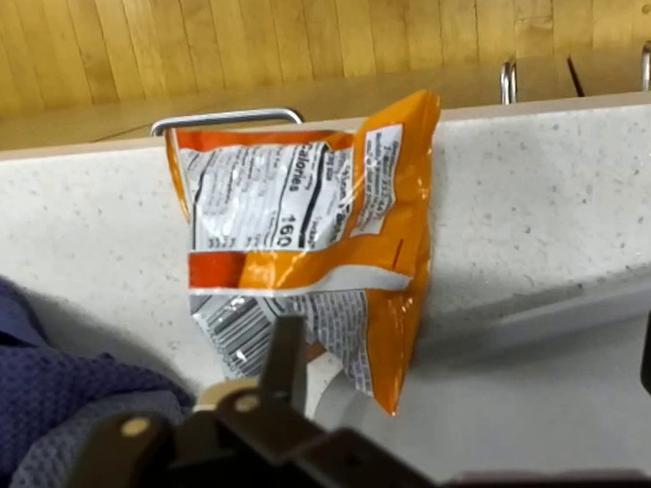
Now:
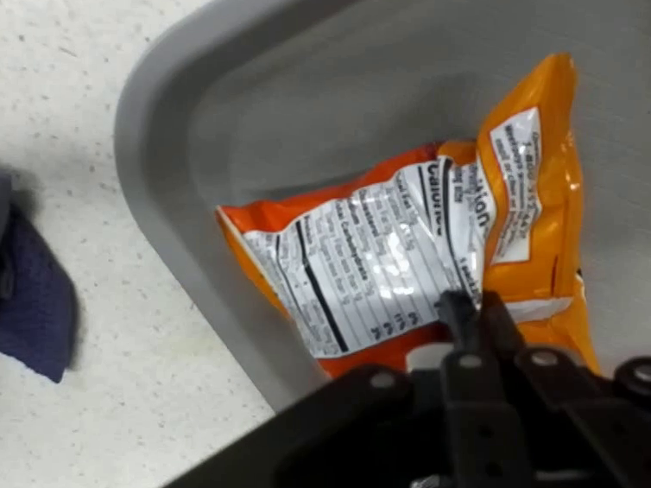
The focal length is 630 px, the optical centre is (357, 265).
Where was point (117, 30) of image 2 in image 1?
hidden
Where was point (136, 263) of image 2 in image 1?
hidden
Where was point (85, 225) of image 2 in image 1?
hidden
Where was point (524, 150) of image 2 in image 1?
moved
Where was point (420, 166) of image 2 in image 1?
moved
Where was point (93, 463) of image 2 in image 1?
out of view
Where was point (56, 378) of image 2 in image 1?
out of view
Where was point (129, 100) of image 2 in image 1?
[334, 389]
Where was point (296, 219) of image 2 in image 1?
moved
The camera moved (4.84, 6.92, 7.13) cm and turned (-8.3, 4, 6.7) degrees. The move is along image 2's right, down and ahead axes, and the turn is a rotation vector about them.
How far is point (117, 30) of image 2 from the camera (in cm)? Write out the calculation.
In image 1: hidden, so can't triangulate
Depth ≈ 21.1 cm
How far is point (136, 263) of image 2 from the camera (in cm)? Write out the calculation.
In image 1: hidden, so can't triangulate
Depth ≈ 25.9 cm
